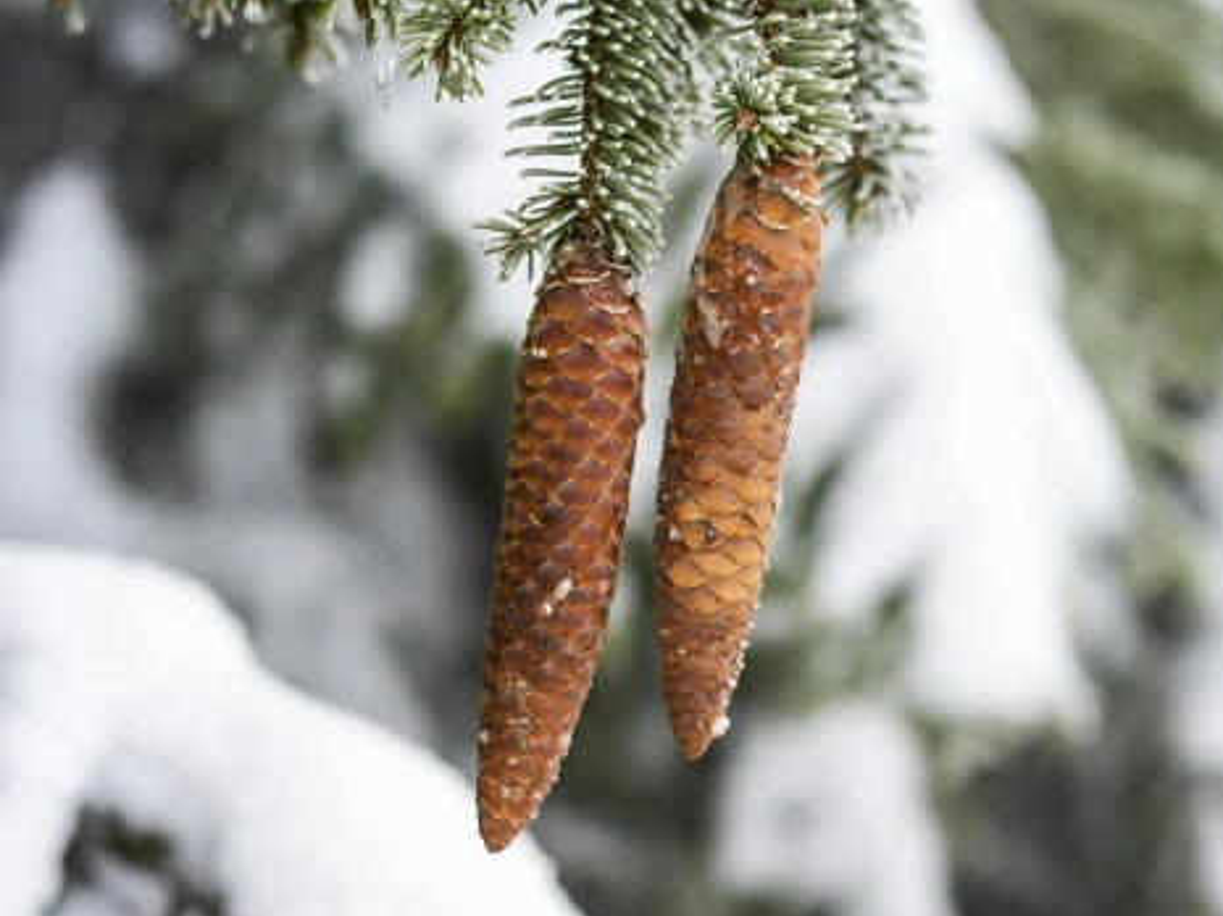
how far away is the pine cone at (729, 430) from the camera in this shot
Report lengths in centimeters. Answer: 52.2
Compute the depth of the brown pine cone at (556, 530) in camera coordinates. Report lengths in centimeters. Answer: 52.4
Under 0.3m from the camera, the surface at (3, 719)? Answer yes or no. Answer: No.
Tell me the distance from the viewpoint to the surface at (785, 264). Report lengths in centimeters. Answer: 52.7
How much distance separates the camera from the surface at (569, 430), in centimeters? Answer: 52.5
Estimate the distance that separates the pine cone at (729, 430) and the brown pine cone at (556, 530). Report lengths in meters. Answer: 0.042
